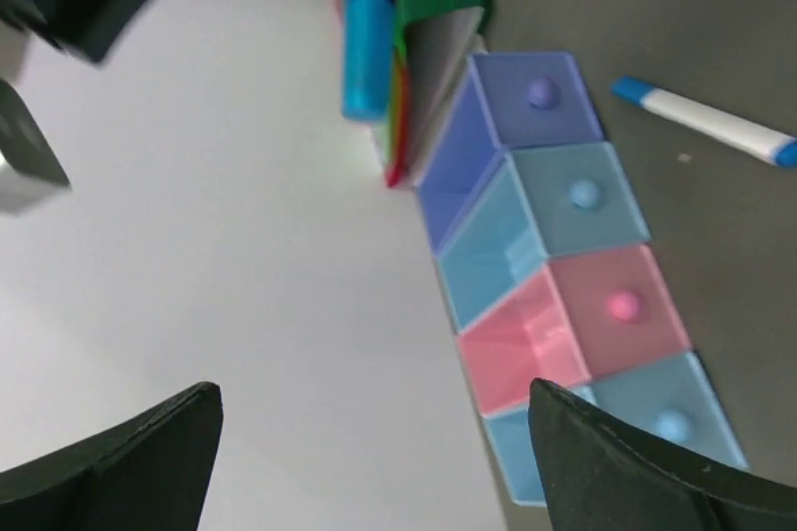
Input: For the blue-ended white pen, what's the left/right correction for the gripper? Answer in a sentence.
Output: The left/right displacement of the blue-ended white pen relative to the tool tip is 181 mm right.
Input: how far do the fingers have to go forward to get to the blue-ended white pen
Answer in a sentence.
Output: In the gripper's forward direction, the gap from the tips to the blue-ended white pen measures 142 mm.
